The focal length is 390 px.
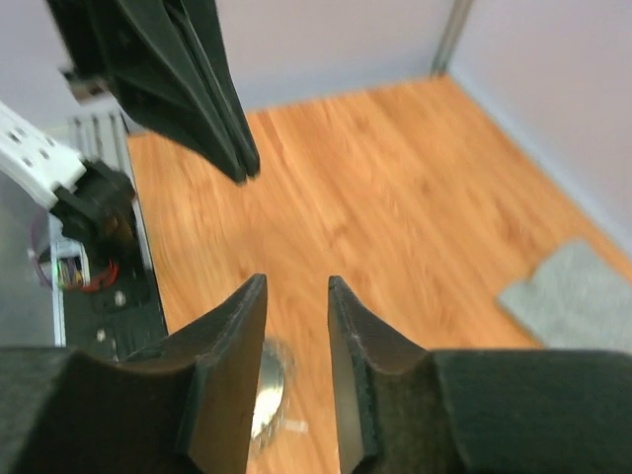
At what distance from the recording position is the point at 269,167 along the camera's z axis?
0.676 m

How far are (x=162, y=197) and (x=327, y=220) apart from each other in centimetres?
26.8

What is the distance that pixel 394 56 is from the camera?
34.16 inches

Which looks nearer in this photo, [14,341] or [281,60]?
[14,341]

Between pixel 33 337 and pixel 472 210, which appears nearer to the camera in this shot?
pixel 33 337

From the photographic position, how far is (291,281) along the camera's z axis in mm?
550

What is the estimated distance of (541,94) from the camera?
0.712m

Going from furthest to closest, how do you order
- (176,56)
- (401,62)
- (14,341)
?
(401,62)
(14,341)
(176,56)

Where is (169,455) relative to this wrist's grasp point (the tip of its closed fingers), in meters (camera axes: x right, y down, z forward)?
(-0.016, 0.016, -0.088)

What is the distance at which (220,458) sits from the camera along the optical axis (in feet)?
0.272

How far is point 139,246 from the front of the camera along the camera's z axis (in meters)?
0.557

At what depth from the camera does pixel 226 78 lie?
166 millimetres

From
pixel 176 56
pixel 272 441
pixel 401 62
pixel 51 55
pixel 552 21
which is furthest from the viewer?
pixel 401 62

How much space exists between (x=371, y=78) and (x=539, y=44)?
34.1 cm

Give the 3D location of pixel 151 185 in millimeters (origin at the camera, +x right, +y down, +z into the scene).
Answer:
(-267, -82, 633)

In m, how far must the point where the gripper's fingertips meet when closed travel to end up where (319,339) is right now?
0.376

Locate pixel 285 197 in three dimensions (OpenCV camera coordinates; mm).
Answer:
(-45, -60, 638)

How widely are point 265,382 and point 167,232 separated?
0.271m

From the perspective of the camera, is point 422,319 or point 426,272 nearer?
point 422,319

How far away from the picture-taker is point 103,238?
0.461m

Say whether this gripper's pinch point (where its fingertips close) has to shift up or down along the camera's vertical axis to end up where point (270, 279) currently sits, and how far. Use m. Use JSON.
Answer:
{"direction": "down", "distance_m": 0.045}

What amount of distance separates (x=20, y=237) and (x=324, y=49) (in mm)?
635

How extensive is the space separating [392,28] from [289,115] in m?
0.297

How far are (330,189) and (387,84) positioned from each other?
0.348 meters

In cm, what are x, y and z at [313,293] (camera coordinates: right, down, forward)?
(0.1, 8.3, 54.2)

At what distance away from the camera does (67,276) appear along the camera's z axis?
1.724ft

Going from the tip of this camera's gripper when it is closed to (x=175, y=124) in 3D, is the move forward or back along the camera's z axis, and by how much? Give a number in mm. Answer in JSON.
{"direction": "forward", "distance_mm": 41}
